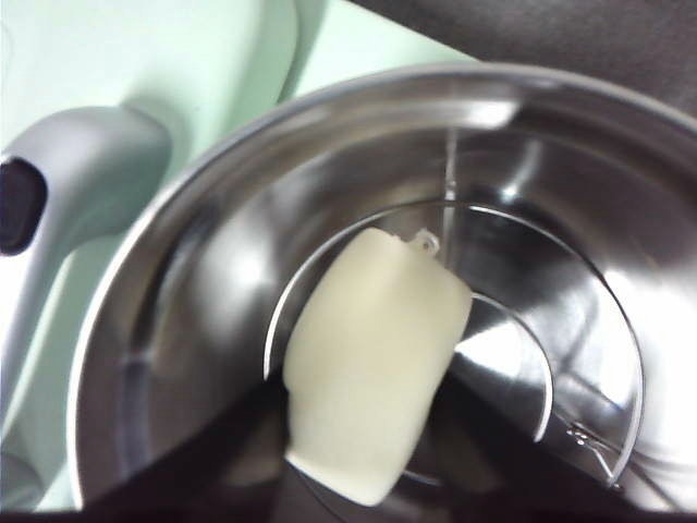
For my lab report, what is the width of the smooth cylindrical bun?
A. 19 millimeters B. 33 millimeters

B.

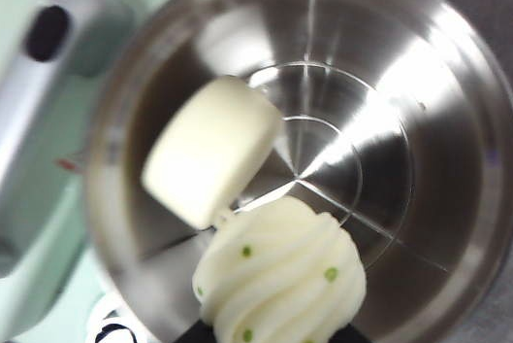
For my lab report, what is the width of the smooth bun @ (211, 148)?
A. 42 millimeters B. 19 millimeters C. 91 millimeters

A.

